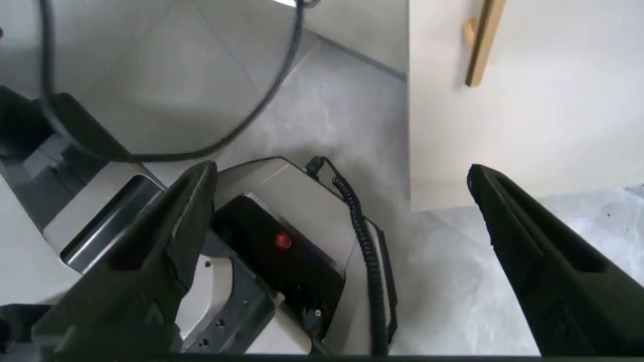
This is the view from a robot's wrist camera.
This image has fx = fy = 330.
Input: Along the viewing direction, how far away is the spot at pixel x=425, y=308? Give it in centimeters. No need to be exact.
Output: 68 cm
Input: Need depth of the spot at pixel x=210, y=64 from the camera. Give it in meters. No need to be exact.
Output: 0.78 m
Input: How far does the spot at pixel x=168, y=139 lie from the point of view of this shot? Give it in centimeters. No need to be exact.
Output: 82 cm
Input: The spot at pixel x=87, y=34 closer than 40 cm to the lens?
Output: No
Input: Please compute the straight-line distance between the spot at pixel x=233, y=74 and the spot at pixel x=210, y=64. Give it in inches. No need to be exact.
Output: 3 in
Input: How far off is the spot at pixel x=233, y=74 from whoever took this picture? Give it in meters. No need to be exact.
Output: 0.85 m
